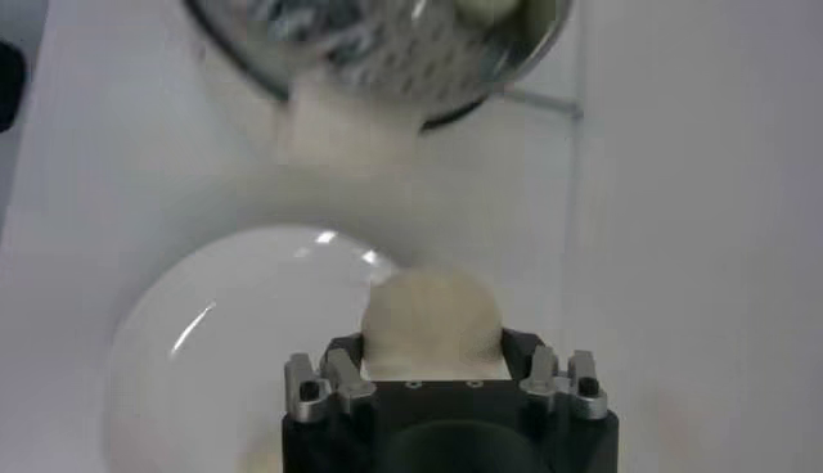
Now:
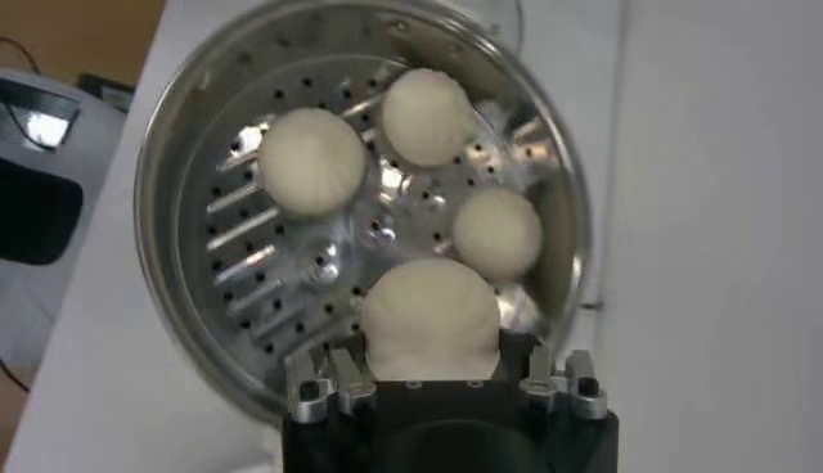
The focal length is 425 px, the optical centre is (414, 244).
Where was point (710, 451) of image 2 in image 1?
[696, 192]
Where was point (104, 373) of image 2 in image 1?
[98, 136]
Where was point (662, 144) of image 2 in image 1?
out of view
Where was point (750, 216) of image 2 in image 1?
out of view
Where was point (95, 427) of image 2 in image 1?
[98, 189]
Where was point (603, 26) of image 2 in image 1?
out of view
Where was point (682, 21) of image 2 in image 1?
out of view
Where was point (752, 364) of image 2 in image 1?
[737, 101]
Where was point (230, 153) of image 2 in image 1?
out of view
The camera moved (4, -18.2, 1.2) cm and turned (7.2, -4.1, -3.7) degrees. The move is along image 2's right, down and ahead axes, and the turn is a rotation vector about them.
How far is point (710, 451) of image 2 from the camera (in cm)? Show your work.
Match in image 1: (696, 192)
Lens distortion: small
Corrected for the turn = (696, 192) rotated by (-7.2, 4.1, 3.7) degrees = (742, 264)
Disparity in y = 264 - 451 = -187 px
Pixels from centre = 264 - 244 = 20 px
Depth = (focal length * move down - pixels from centre * move ahead) / disparity = (425 * (-18.2) - 20 * 1.2) / (-187) = (-7735 - 24) / (-187) = -7759 / (-187) = 41.5 cm
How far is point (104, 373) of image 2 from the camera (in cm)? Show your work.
Match in image 1: (98, 136)
Lens distortion: small
Corrected for the turn = (98, 136) rotated by (-7.2, 4.1, 3.7) degrees = (155, 177)
Disparity in y = 177 - 373 = -196 px
Pixels from centre = 177 - 244 = -67 px
Depth = (focal length * move down - pixels from centre * move ahead) / disparity = (425 * (-18.2) - (-67) * 1.2) / (-196) = (-7735 - (-80.4)) / (-196) = -7654.6 / (-196) = 39.1 cm
